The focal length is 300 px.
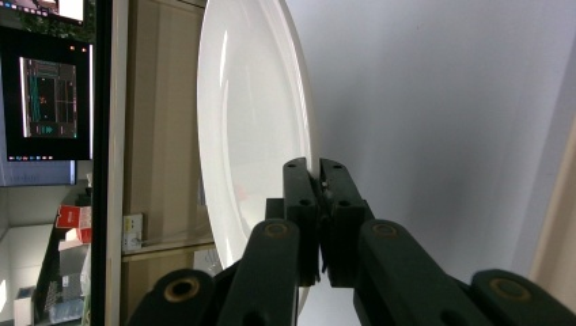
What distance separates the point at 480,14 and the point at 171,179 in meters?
1.44

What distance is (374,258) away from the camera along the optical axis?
6.4 centimetres

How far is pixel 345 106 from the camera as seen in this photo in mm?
229

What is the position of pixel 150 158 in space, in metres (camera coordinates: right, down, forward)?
(-0.633, -0.023, 1.348)

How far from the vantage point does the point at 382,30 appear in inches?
8.12

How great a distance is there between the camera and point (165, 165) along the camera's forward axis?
1.39 meters

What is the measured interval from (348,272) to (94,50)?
100.9 centimetres

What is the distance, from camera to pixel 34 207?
3791 mm

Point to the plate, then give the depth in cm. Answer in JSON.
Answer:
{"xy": [252, 136], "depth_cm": 21.8}

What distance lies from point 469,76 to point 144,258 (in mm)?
1536

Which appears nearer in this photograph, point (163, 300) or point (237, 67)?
point (163, 300)

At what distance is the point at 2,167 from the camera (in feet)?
10.14

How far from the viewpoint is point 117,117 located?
1.06 metres

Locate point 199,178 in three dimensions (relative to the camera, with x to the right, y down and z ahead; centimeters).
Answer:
(-45.4, 7.8, 150.1)

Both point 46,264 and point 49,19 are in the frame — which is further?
point 46,264

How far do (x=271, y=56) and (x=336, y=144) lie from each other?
8.9 centimetres

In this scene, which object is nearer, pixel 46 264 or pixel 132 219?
pixel 132 219

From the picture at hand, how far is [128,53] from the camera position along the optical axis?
123.1cm
